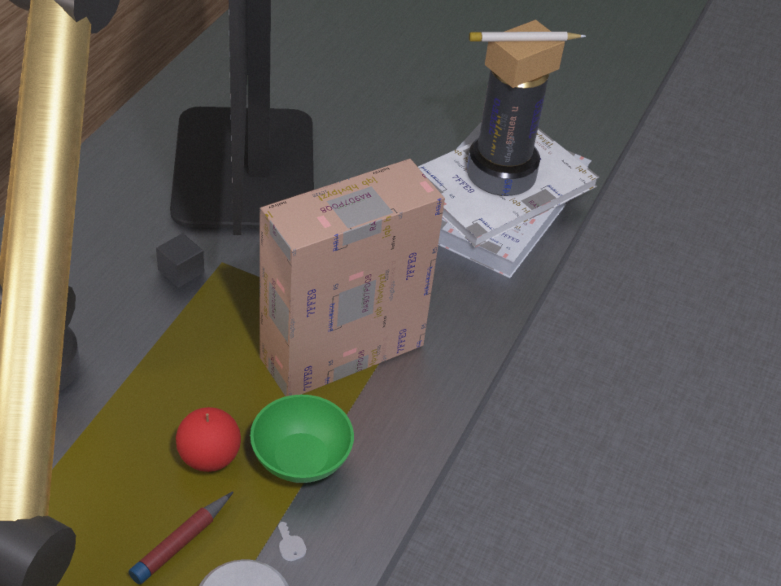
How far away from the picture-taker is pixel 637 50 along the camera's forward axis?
1764mm

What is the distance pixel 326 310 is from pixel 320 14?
70.0 centimetres

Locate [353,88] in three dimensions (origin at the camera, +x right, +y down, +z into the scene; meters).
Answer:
(-0.050, -0.275, 1.651)

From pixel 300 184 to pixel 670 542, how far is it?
0.968 m

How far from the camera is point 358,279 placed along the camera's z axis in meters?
1.198

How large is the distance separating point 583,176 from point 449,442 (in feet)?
1.375

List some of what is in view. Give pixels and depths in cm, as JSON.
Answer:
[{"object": "monitor", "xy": [211, 139], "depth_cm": 153.9}, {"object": "box", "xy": [524, 56], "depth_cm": 132.2}]

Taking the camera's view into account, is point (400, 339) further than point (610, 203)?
No

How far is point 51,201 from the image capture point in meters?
1.013

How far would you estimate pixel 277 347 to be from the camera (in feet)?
4.090

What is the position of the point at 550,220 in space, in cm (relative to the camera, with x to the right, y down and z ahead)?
(19.4, -8.7, 149.0)

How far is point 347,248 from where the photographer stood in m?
1.157

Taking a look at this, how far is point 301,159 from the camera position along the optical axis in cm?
152.5

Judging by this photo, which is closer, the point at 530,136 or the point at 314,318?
the point at 314,318

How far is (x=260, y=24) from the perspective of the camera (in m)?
1.339

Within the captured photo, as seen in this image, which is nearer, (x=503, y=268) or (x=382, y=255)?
(x=382, y=255)

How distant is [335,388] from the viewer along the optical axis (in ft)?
4.228

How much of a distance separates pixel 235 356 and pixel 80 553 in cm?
27.6
